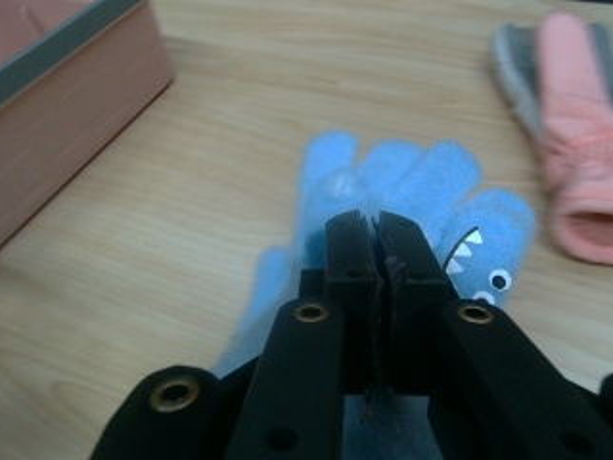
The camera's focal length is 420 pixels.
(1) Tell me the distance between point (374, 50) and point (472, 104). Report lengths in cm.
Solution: ~10.9 centimetres
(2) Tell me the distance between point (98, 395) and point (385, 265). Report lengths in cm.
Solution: ~18.9 centimetres
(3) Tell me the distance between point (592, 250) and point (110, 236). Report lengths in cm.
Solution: ~28.4 centimetres
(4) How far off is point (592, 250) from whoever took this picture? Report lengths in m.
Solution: ~0.211 metres
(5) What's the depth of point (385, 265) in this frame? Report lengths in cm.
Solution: ~8.5 centimetres
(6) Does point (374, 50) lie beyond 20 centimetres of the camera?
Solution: yes
